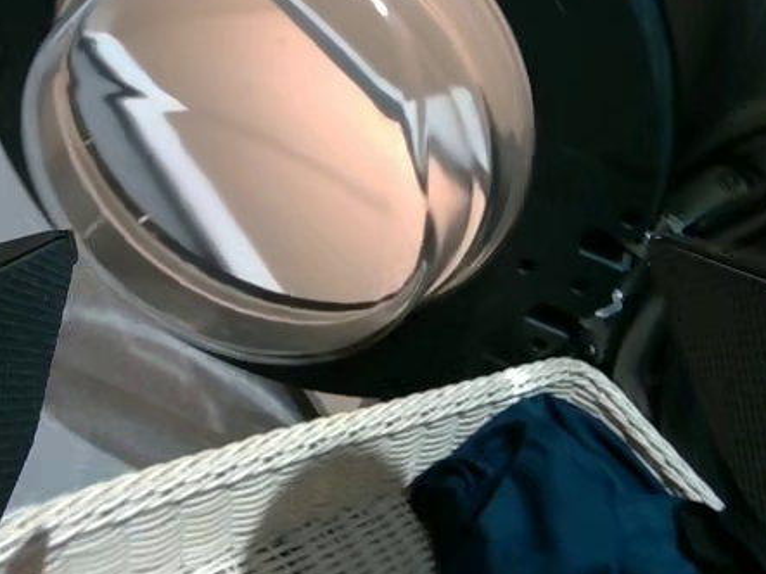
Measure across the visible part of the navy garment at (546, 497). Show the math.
Physical size ≈ 13.6 cm
Edges: (412, 497), (671, 497)
Size in the image = 671 − 412 = 259 px
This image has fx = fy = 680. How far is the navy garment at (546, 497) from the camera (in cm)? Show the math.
Depth = focal length × physical size / size in the image = 680 × 13.6 / 259 = 35.7 cm
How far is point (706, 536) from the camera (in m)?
0.336
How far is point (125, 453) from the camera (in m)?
0.682
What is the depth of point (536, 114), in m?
0.334
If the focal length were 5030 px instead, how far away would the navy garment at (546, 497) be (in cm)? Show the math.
Depth = focal length × physical size / size in the image = 5030 × 13.6 / 259 = 264.1 cm
